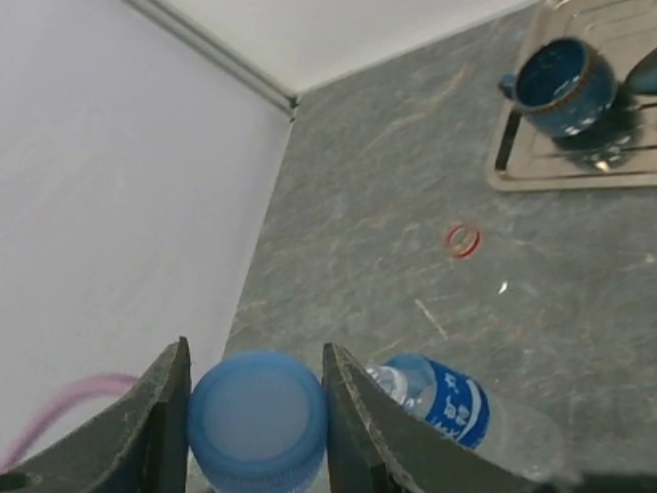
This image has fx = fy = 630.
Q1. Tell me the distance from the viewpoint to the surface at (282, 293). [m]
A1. About 0.890 m.

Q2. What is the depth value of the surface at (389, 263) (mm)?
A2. About 760 mm.

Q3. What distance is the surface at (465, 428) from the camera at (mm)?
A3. About 441 mm.

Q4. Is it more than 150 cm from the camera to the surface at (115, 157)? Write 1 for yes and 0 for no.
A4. 0

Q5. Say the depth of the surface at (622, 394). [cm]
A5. About 51.2 cm.

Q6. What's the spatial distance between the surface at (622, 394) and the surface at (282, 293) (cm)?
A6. About 48.4 cm.

